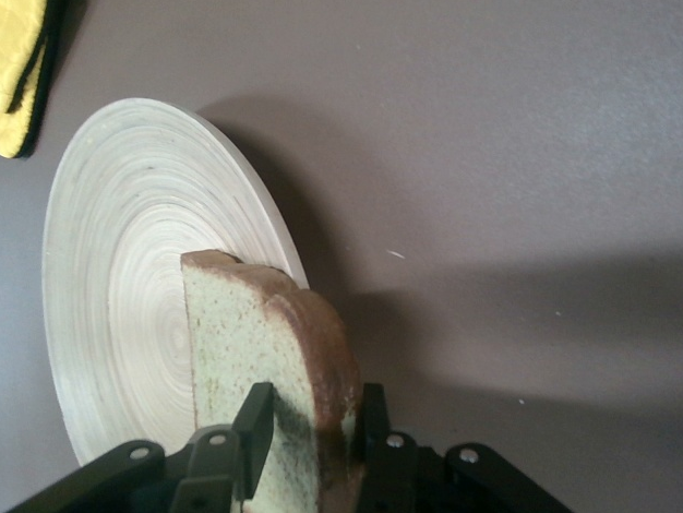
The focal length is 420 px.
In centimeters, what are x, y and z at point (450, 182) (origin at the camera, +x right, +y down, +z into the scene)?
(4.5, -3.1, 17.5)

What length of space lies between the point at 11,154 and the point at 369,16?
44.3 centimetres

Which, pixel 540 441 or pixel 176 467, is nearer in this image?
pixel 176 467

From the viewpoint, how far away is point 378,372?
0.672 feet

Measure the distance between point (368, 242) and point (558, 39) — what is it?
0.109m

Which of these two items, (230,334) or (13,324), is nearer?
(230,334)

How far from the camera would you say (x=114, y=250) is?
32.2cm

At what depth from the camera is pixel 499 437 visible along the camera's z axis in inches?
6.75

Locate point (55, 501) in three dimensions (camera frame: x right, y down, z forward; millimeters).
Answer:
(-64, 54, 94)

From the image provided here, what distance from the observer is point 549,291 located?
0.155 meters

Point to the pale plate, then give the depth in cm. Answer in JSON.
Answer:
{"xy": [127, 267], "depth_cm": 32.0}

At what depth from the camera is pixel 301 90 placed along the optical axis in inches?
8.57

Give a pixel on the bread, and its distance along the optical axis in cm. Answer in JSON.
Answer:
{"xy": [266, 354], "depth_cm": 16.8}

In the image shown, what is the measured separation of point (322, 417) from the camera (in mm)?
142

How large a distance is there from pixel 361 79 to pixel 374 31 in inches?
0.83

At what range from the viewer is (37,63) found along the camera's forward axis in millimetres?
380

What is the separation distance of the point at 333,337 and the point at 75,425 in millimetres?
307

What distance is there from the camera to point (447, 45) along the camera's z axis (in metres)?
0.170

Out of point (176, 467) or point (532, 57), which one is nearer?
point (176, 467)
